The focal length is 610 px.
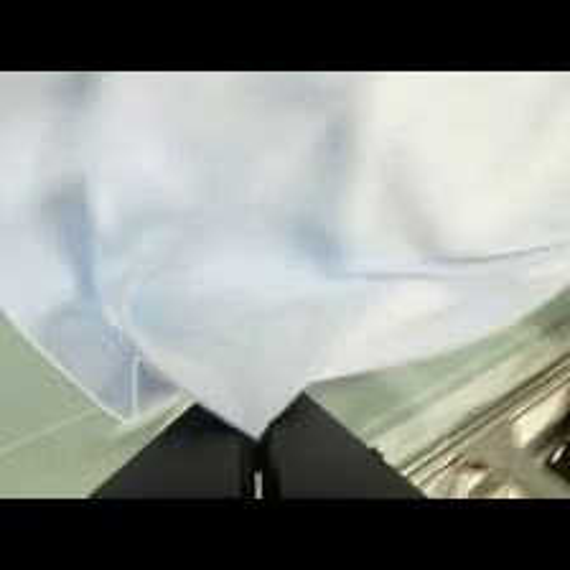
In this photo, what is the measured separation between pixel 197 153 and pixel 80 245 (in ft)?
0.171

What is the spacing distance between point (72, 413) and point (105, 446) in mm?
31

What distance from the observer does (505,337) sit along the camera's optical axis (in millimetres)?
491

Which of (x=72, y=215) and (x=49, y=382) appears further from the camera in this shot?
(x=49, y=382)

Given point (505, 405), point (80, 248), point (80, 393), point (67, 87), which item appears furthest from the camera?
point (505, 405)

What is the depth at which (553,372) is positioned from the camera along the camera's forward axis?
0.604 m

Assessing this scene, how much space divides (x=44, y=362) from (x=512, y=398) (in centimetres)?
46.9

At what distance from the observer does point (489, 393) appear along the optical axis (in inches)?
20.92

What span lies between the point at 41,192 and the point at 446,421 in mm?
403

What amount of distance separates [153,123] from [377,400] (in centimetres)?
27.1

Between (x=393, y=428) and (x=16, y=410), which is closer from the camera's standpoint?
(x=16, y=410)

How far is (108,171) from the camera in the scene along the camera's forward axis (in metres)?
0.198

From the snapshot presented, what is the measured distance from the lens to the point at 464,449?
514 mm

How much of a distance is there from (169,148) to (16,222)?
5.6 cm

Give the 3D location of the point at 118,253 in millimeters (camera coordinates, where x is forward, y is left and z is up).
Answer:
(217, 52, 15)

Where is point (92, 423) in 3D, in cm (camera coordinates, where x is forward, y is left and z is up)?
(26.2, 7.4, -5.5)

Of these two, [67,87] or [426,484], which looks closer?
[67,87]

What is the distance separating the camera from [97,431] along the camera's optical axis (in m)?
0.267

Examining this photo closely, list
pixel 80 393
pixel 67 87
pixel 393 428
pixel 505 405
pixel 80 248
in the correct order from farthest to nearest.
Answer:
pixel 505 405, pixel 393 428, pixel 80 393, pixel 80 248, pixel 67 87

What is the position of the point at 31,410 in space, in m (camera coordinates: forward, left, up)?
(0.238, 0.091, -0.045)

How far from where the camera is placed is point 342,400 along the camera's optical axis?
1.253 feet

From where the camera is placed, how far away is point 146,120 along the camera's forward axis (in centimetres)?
19.8

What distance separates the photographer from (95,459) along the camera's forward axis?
0.902 ft
